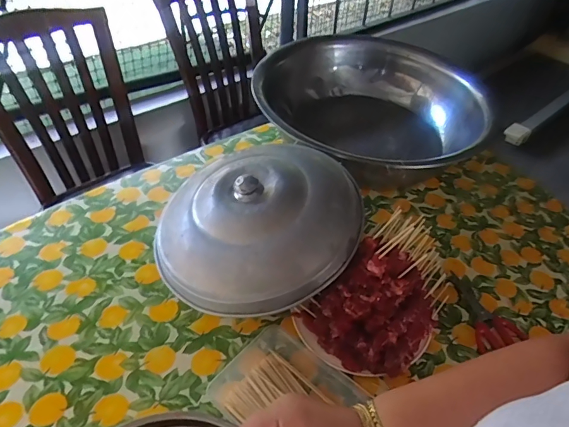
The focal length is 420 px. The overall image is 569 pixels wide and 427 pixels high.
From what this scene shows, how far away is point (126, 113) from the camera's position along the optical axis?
142.6 cm

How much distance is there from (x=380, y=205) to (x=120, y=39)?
1.14 metres

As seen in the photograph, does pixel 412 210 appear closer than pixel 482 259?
No

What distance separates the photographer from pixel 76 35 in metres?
1.27

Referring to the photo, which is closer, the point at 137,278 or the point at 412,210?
the point at 137,278

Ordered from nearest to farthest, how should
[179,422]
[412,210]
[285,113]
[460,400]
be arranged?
[460,400], [179,422], [412,210], [285,113]

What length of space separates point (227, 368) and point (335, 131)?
770 mm

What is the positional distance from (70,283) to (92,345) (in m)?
0.14

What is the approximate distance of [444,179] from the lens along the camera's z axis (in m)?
1.08

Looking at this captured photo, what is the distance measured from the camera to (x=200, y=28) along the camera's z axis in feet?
4.92

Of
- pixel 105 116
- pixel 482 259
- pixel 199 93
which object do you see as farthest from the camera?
pixel 199 93

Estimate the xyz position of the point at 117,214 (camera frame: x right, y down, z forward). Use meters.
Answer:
(-0.353, 0.002, 0.923)

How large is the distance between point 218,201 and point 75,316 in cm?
31.7

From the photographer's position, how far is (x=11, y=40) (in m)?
1.17

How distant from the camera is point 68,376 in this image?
2.204ft

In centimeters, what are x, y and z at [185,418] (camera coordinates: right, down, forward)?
(-11.4, 23.7, 49.5)

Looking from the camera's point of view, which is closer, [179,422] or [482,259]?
[179,422]

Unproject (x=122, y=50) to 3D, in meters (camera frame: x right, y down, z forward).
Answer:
(-0.586, -0.594, 1.579)

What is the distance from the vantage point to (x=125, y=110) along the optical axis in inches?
56.00

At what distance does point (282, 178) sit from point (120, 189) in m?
0.46

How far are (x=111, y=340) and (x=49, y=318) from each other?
0.12 m

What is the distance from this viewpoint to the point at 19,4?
4.249 ft

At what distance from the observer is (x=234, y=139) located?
1.13 metres
